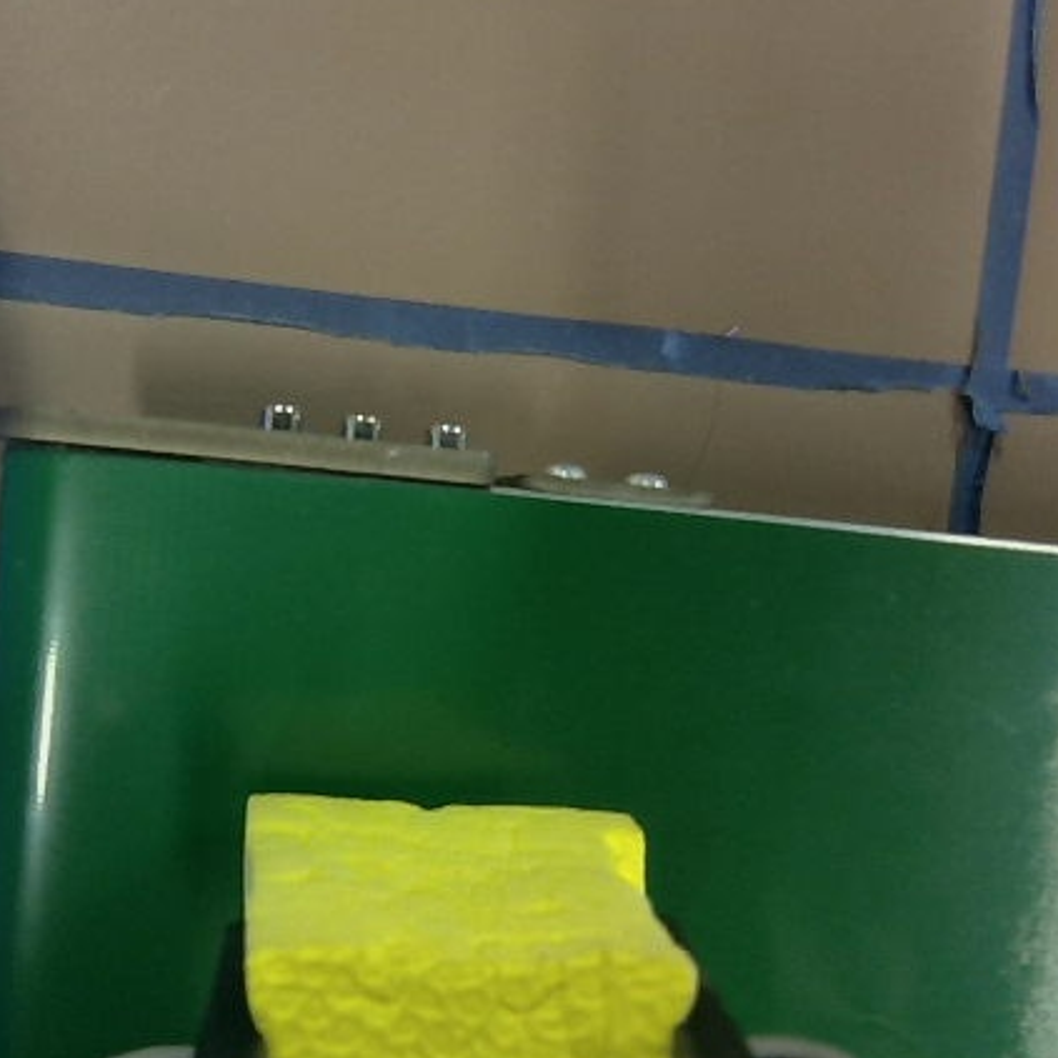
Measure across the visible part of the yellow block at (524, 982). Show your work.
True span ≈ 5.1 cm
Edge pixels: (248, 982), (696, 982)
Span in the image = 696 - 248 = 448 px
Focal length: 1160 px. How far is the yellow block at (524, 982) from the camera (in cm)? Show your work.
Distance = focal length * true span / span in the image = 1160 * 5.1 / 448 = 13.2 cm
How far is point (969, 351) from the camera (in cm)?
27.5
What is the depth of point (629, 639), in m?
0.193
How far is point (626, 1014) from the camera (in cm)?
13.2
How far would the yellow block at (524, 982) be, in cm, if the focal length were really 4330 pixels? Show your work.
Distance = focal length * true span / span in the image = 4330 * 5.1 / 448 = 49.3 cm
